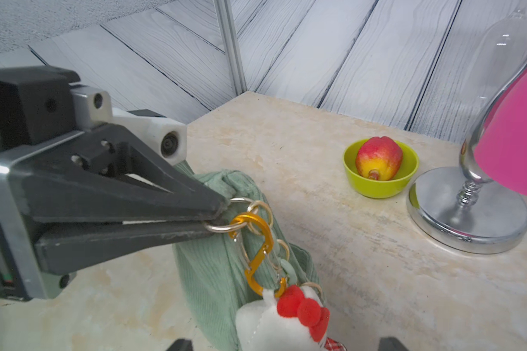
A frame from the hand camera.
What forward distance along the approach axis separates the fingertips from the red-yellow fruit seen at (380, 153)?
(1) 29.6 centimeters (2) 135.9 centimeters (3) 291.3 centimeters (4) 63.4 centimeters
(1)

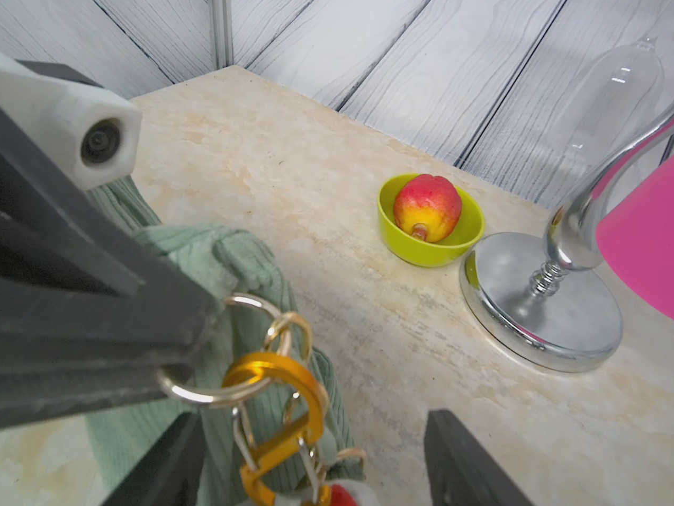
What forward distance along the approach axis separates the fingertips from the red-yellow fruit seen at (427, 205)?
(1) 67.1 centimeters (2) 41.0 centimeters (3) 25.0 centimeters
(3)

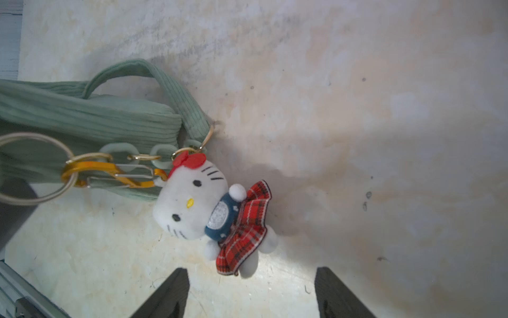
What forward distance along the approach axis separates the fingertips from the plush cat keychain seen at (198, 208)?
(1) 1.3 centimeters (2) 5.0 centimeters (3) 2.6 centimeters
(3)

